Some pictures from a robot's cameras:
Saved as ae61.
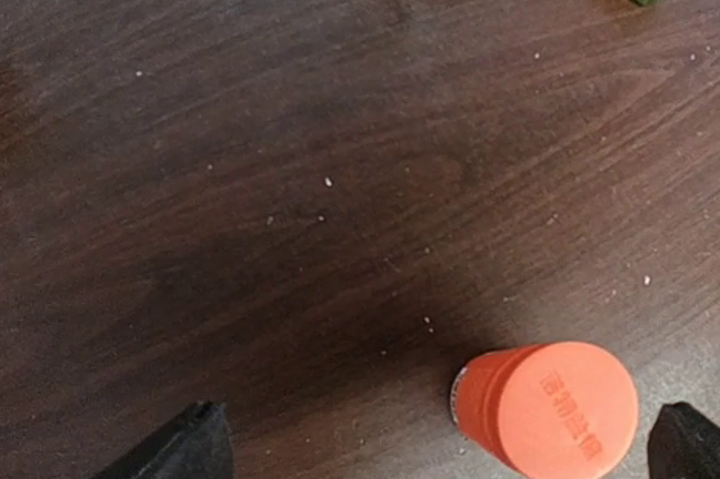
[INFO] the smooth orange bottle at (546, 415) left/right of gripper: right
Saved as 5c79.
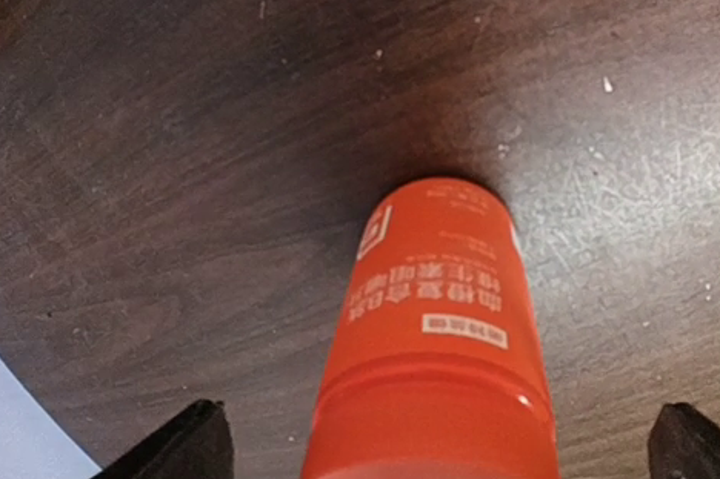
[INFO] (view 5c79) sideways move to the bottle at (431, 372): 0.002 meters to the left
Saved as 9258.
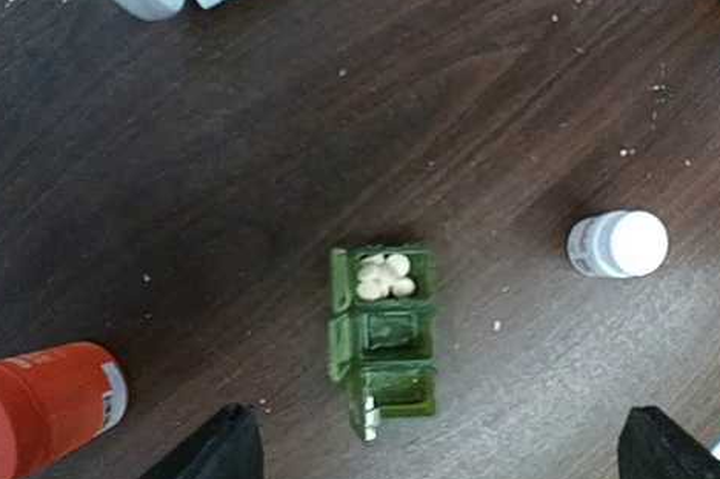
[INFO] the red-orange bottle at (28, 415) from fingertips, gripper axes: 0.170 meters to the left, 0.068 meters down, 0.032 meters forward
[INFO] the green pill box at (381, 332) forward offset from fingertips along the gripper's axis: 0.138 meters
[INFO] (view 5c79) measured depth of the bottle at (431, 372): 0.088 meters
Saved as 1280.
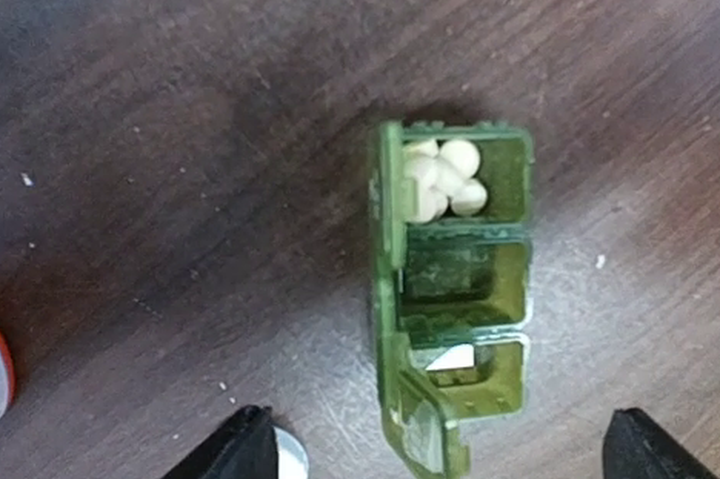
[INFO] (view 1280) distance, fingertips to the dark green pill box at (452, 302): 0.065 meters
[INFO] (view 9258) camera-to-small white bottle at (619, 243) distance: 0.218 meters
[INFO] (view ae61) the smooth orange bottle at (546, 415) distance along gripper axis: 0.045 meters
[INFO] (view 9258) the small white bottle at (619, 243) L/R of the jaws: right
